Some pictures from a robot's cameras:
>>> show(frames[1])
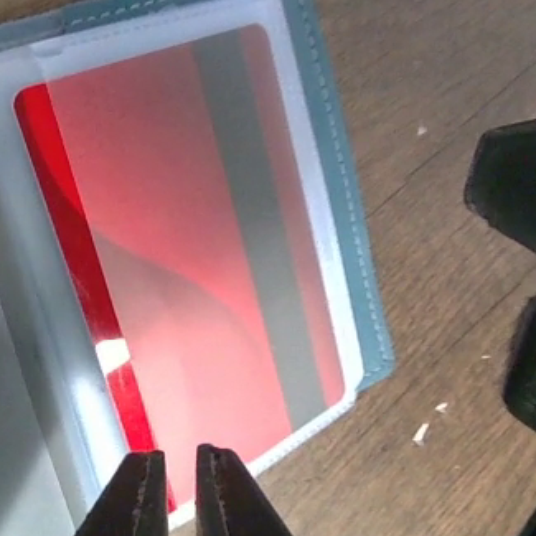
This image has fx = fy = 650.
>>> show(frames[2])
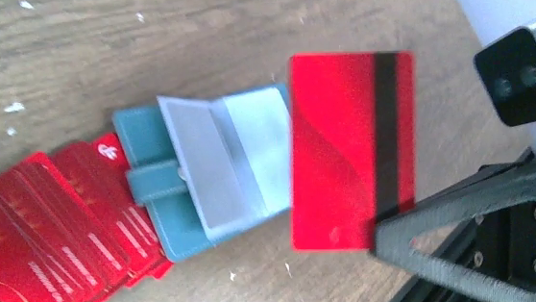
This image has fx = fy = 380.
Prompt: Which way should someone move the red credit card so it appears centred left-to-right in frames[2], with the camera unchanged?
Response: Left.

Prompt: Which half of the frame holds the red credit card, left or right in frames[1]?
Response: Left.

